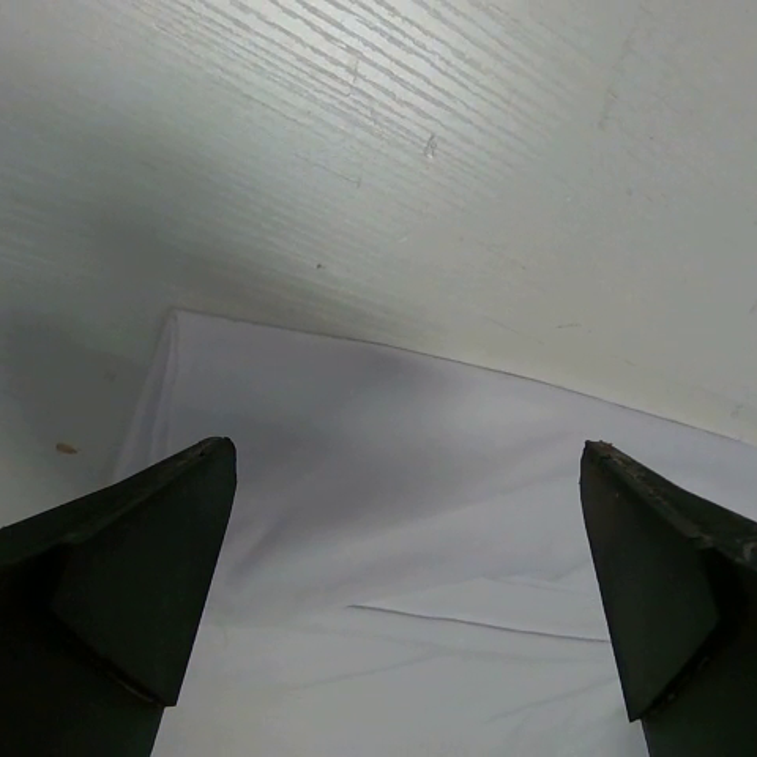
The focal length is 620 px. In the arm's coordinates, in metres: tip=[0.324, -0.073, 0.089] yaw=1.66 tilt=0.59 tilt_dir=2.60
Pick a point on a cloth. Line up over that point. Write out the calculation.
Cloth: pixel (404, 600)
Going straight down, the gripper lands at: (332, 348)
Error right in the picture ≈ 0.025 m
Error up in the picture ≈ -0.125 m
Picture right, in the arm's axes = (cos(yaw), sin(yaw)) = (cos(1.66), sin(1.66)) = (-0.089, 0.996)
Picture up, in the arm's axes = (-sin(yaw), cos(yaw)) = (-0.996, -0.089)
Move = error right · picture right + error up · picture up = 0.025 · (-0.089, 0.996) + (-0.125) · (-0.996, -0.089) = (0.122, 0.036) m
Target = tip + move = (0.324, -0.073) + (0.122, 0.036) = (0.446, -0.037) m
Distance to move = √(0.122² + 0.036²) = 0.127 m
Lined up to begin with (within 0.02 m)? 0.127 ≥ 0.02, so no
